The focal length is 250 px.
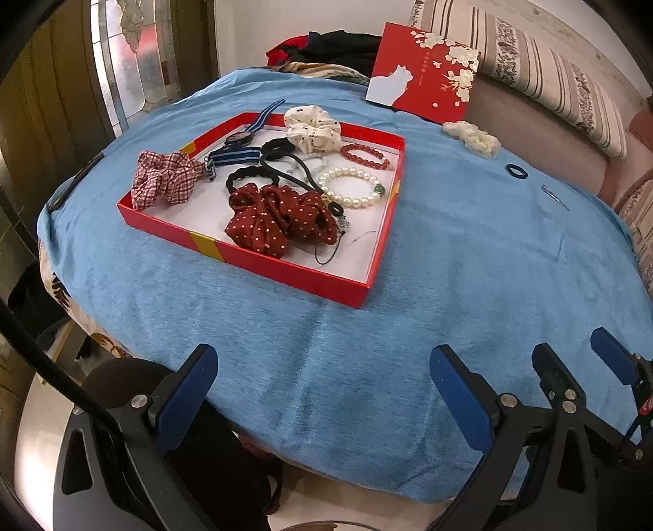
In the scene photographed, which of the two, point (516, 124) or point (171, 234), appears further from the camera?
point (516, 124)

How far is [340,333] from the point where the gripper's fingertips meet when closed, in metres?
0.040

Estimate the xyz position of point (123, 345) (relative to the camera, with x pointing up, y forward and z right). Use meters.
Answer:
(-0.061, 0.156, -0.172)

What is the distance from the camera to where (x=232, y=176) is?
9.47 inches

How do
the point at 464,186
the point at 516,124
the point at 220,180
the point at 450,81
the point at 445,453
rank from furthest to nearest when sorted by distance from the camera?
1. the point at 516,124
2. the point at 450,81
3. the point at 464,186
4. the point at 220,180
5. the point at 445,453

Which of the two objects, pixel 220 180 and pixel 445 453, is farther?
pixel 220 180

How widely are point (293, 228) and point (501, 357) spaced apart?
19.6 cm

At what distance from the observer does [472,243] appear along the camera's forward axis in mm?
233

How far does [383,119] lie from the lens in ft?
1.362

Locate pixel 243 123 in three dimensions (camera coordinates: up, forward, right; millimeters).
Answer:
(250, 347, -134)

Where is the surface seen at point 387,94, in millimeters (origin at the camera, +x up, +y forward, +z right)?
(418, 465, 148)

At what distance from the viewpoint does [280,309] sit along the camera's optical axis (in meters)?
0.175

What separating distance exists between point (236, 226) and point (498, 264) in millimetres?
255

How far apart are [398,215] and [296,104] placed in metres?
0.374

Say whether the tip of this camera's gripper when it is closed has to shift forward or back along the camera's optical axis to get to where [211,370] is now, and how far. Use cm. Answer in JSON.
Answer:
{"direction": "back", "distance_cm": 3.2}

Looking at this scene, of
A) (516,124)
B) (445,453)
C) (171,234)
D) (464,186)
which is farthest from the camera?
(516,124)

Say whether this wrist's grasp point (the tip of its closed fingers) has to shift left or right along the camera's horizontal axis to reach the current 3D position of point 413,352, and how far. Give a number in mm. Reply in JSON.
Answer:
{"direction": "right", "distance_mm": 62}

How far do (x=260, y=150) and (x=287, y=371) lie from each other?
0.246m

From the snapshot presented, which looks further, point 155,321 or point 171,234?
point 171,234

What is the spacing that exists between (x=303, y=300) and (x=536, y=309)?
0.765ft

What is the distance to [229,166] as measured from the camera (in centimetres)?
27.2

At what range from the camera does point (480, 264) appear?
0.217 metres

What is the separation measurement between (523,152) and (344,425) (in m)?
0.768

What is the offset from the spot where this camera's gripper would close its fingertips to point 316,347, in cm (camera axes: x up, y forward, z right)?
(-1.4, 3.2, -0.5)

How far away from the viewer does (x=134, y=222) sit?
0.202m

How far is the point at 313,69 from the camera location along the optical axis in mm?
569

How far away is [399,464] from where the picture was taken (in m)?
0.122
